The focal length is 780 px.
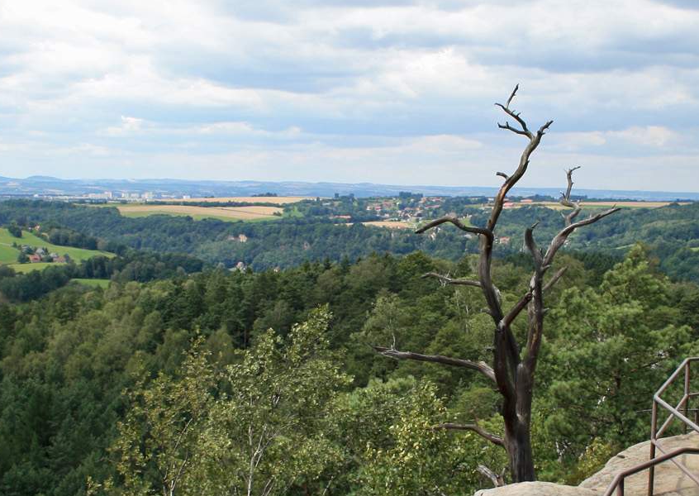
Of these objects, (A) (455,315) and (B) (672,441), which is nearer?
(B) (672,441)

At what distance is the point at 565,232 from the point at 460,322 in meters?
49.9

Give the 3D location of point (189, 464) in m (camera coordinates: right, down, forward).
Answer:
(-4.14, 5.63, 19.96)

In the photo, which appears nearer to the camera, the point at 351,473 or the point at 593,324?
the point at 351,473

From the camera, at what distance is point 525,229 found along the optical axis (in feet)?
48.1

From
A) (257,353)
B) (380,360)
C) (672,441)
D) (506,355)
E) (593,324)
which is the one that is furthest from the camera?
(380,360)

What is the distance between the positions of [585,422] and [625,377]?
1.85 m

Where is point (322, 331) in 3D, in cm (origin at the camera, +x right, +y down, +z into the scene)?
(-77, 245, 2254)

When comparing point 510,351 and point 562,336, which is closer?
point 510,351

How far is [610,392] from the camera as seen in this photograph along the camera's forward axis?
77.3 feet

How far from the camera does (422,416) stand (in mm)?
16661

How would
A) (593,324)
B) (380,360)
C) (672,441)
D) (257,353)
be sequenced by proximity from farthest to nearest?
(380,360), (593,324), (257,353), (672,441)

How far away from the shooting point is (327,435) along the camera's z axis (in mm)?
21959

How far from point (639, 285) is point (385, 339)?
105ft

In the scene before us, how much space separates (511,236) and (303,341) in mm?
9872

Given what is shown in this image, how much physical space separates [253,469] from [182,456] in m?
2.95

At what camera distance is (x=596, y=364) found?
892 inches

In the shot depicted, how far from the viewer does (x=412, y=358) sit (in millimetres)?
15406

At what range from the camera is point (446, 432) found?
1693 cm

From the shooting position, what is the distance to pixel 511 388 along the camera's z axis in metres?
15.5

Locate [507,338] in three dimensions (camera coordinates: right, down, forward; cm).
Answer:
(311, 181, 1528)

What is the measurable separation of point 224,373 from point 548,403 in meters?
10.1

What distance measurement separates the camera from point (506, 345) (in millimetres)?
15320
